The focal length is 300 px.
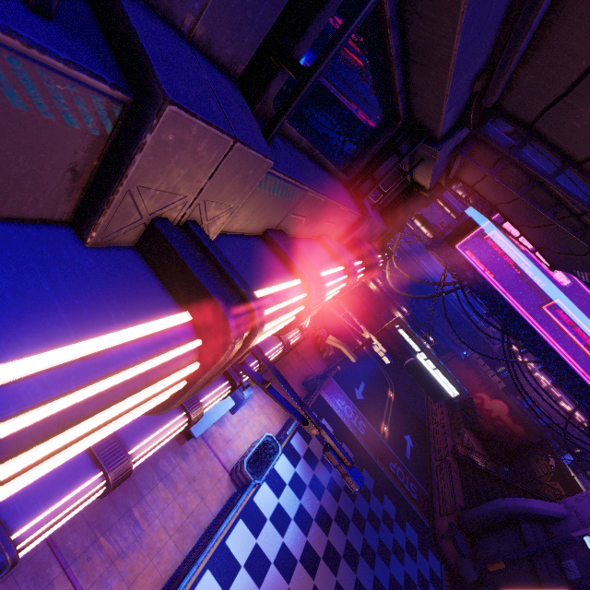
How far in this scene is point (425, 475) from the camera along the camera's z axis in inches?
867

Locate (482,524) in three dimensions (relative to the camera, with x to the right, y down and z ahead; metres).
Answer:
(12.42, 15.17, 19.53)

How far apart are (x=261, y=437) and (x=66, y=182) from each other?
44.0 feet

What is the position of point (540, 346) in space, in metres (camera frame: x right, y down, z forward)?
(11.94, 2.49, 14.34)

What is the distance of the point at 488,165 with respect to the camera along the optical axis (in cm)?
661

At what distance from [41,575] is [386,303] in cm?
3731

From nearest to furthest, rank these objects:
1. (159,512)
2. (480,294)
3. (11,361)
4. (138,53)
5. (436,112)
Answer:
1. (11,361)
2. (138,53)
3. (436,112)
4. (159,512)
5. (480,294)

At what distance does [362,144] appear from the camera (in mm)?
4801

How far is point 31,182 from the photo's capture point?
3.60 feet

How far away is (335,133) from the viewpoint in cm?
389

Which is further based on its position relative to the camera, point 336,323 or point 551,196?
point 336,323

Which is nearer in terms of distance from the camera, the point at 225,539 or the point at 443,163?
the point at 443,163

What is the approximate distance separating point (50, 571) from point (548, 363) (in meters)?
19.8

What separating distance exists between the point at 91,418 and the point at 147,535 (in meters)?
10.4

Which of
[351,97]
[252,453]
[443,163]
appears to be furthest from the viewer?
[252,453]

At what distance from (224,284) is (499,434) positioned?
46.3 metres

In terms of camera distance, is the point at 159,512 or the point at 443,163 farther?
the point at 159,512

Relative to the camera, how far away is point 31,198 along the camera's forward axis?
3.76 ft

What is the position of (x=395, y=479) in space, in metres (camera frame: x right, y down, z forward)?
(6.42, 11.87, 18.94)

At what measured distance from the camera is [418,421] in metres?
27.8

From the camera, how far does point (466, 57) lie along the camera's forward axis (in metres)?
2.94

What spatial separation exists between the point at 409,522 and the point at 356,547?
18.7ft

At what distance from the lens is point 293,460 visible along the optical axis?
14.2 metres
